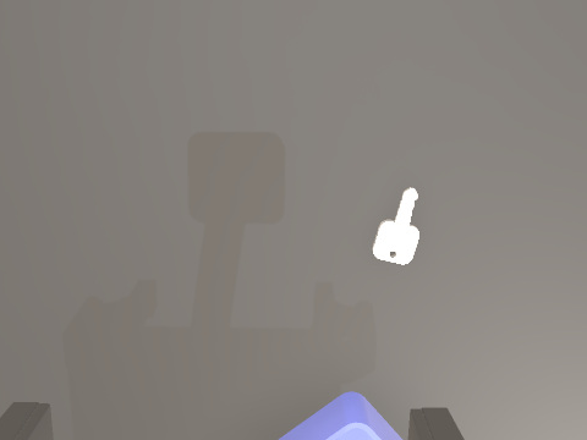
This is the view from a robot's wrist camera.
### I'd like the distance from the camera to the key at (x=398, y=232). No need to be exact.
Its depth is about 35 cm.

### What's the as-the-crow-flies distance from the key at (x=398, y=232) to the spot at (x=95, y=33)? No need to be exact.
They're about 19 cm apart.

### Distance of the spot at (x=502, y=142) from camera < 10 cm?
No

### Straight-line distance, the spot at (x=220, y=246) to the spot at (x=502, y=142)? No need to be exact.
16 cm

### Distance of the spot at (x=95, y=33) from the lens? No need to be exact.
Roughly 32 cm.

### What's the z-distance of the spot at (x=279, y=237) from the camera? No need to be exact.
I'd say 36 cm.

### Kindly provide the distance between the spot at (x=489, y=137) and the spot at (x=279, y=237). No need to be exact.
13 cm or so.

